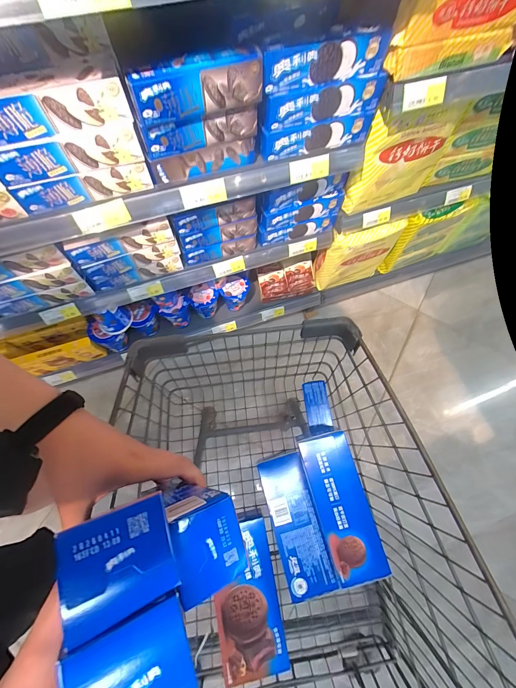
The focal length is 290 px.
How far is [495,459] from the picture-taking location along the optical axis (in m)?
1.056

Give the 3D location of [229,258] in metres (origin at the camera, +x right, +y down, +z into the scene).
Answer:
(-0.077, -0.230, 0.791)

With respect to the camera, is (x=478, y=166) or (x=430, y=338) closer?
(x=478, y=166)

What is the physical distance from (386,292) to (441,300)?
0.766 ft

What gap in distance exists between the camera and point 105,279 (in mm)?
699

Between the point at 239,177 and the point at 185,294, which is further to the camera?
the point at 185,294

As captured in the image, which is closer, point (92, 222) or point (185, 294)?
point (92, 222)

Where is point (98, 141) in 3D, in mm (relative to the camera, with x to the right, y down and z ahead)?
(-240, -304, 442)

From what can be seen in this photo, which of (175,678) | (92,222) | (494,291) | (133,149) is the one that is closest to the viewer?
(175,678)

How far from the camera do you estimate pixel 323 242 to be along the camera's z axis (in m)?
0.844

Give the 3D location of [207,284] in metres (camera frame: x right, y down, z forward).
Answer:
(-0.158, -0.187, 0.919)

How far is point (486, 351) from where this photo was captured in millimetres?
1168

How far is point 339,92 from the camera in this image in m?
0.495

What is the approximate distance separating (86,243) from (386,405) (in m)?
1.051

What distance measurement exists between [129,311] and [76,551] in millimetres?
830

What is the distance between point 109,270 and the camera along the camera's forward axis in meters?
0.678

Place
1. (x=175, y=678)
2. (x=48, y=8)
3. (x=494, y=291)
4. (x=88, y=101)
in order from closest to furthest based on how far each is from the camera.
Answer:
(x=175, y=678) < (x=48, y=8) < (x=88, y=101) < (x=494, y=291)

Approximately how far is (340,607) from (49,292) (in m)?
0.911

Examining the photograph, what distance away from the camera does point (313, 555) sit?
0.494m

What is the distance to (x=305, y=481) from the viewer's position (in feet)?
1.748

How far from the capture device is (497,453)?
1.067 meters

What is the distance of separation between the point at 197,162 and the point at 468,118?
0.639 metres

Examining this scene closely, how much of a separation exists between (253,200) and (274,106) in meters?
0.191
